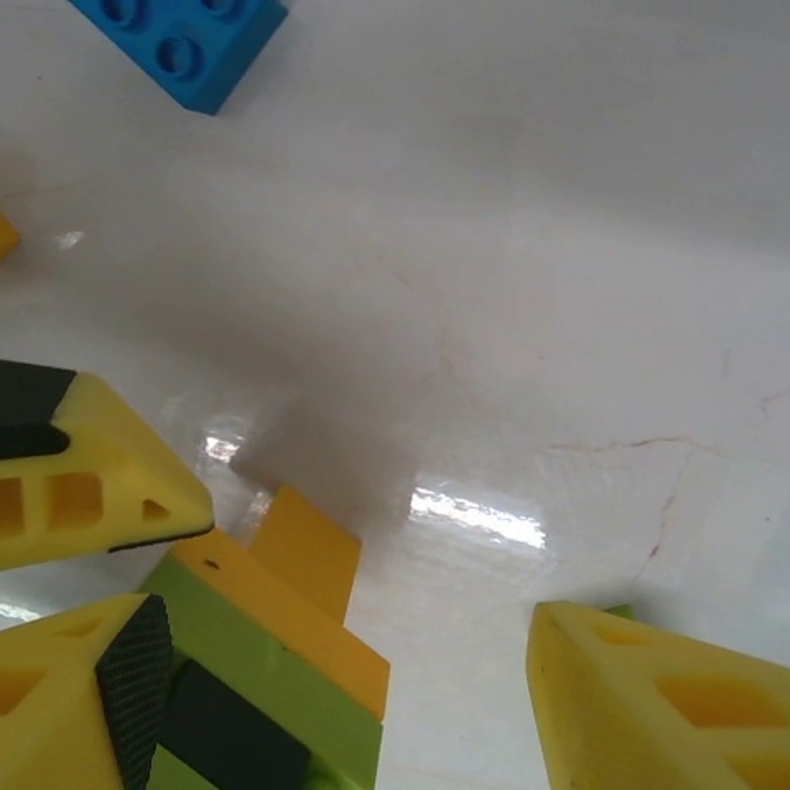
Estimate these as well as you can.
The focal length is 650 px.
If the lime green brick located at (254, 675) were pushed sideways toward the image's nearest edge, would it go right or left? left
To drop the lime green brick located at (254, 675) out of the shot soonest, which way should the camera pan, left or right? right
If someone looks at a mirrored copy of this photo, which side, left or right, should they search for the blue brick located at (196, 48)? right
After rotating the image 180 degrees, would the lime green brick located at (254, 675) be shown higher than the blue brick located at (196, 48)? yes
